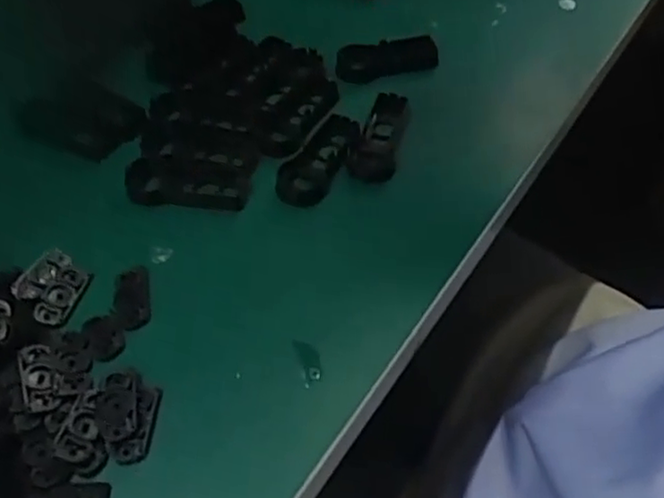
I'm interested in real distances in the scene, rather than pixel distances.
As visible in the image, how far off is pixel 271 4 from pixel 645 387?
0.321 meters

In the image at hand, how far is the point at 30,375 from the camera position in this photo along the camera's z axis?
0.250 m

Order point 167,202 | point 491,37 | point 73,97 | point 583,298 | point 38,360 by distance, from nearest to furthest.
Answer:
1. point 38,360
2. point 167,202
3. point 73,97
4. point 491,37
5. point 583,298

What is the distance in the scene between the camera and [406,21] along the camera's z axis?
385 mm

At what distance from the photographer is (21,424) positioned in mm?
238

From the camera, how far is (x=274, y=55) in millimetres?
367

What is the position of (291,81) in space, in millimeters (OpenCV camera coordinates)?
(-21, -88, 358)

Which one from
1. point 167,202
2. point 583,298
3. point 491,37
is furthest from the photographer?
point 583,298

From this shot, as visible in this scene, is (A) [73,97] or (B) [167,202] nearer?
(B) [167,202]

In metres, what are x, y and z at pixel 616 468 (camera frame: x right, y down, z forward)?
(0.132, 0.102, 0.311)

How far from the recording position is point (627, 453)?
317 mm

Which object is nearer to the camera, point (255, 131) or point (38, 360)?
point (38, 360)

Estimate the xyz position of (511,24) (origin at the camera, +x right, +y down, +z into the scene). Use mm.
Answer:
(106, -132, 397)

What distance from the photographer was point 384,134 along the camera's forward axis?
0.333m

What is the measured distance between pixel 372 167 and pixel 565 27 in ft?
0.620

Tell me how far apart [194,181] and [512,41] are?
0.221m

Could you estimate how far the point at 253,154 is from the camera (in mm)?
324

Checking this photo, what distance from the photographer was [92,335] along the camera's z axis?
0.266 metres

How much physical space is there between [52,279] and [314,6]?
237 millimetres

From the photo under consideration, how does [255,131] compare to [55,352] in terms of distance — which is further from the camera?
[255,131]

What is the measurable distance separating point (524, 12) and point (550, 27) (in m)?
0.031

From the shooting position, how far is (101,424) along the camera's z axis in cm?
24.0

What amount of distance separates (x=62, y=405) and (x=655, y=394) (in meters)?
0.295
